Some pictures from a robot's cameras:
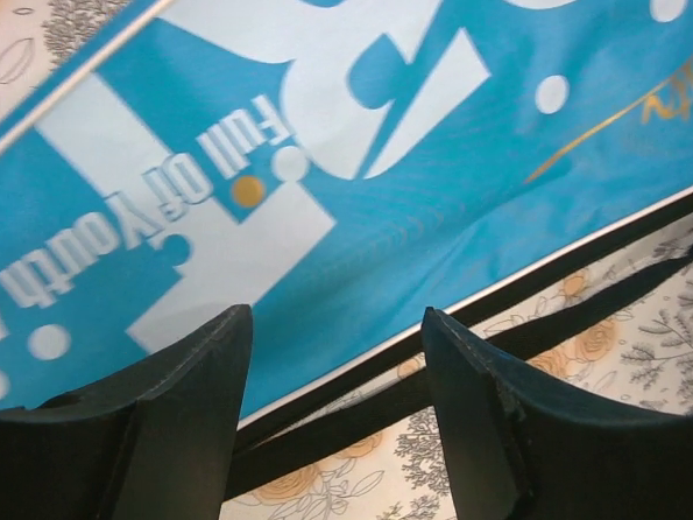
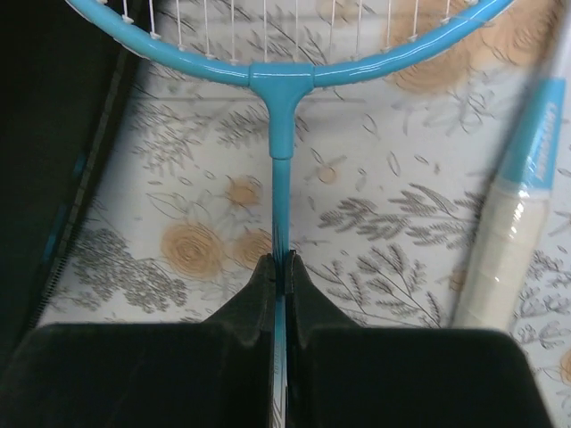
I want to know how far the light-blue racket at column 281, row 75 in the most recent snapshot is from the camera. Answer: ~0.110 m.
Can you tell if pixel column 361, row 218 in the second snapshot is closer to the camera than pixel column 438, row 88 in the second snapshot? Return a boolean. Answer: False
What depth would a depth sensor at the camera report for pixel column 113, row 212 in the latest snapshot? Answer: ~0.216 m.
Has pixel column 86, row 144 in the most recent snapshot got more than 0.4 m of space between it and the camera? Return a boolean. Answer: False
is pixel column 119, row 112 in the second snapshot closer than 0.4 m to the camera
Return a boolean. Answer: True
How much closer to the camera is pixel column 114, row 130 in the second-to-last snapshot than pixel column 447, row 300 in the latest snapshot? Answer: 0.030 m.
